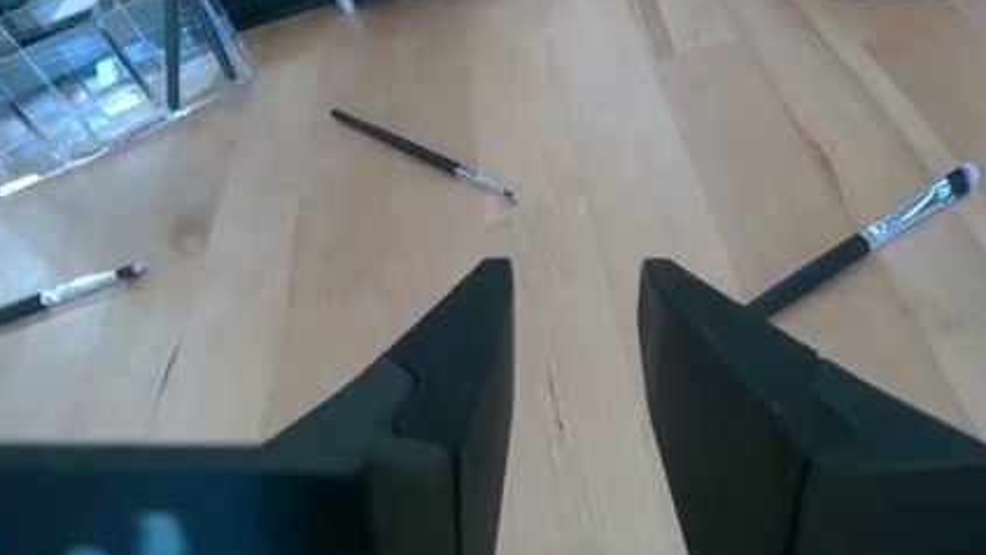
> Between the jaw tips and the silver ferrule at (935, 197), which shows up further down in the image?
the jaw tips
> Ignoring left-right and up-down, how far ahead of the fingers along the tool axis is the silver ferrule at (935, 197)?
161 mm
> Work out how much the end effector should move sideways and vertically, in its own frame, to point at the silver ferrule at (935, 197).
151 mm right and 46 mm down
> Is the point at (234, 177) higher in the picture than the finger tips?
yes
